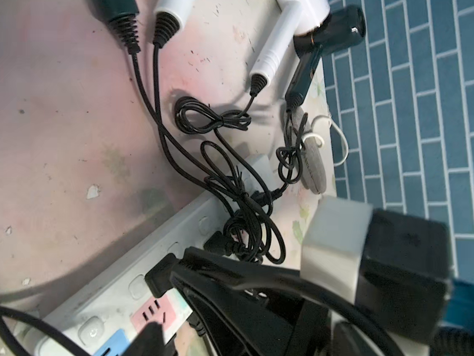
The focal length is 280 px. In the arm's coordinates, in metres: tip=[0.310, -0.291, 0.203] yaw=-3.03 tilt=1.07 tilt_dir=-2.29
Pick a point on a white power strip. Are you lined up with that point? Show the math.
White power strip: at (112, 307)
Where the gripper would land if lowered vertically: (45, 268)
Gap right in the image ≈ 0.035 m
Gap up in the image ≈ -0.027 m
Image right, in the arm's axes = (cos(yaw), sin(yaw)) = (cos(-3.03), sin(-3.03)) = (-0.994, -0.111)
Image up, in the arm's axes = (-sin(yaw), cos(yaw)) = (0.111, -0.994)
Move = gap right × image right + gap up × image up = 0.035 × (-0.994, -0.111) + (-0.027) × (0.111, -0.994) = (-0.038, 0.023) m
New position = tip + move = (0.310, -0.291) + (-0.038, 0.023) = (0.272, -0.268) m
Length of the move = √((-0.038)² + 0.023²) = 0.044 m
Lined up (within 0.02 m)? 0.044 ≥ 0.02, so no
